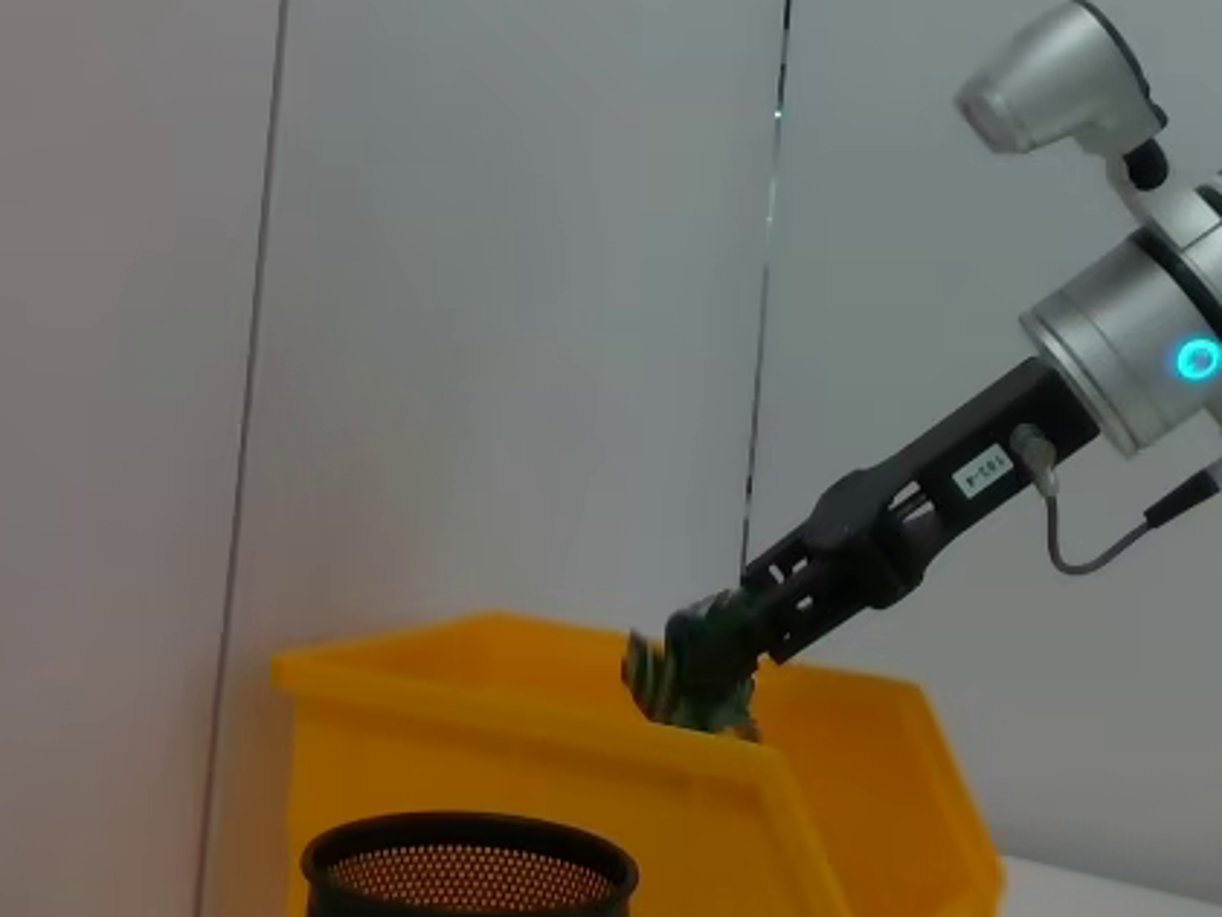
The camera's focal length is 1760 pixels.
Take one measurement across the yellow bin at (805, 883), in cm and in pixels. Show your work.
Physical size ≈ 24.6 cm
Edges: (293, 740), (998, 857)
Size in pixels = √((998 − 293)² + (857 − 740)²) = 715 px
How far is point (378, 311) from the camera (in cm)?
69.4
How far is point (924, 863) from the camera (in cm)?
61.9
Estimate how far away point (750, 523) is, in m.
0.978
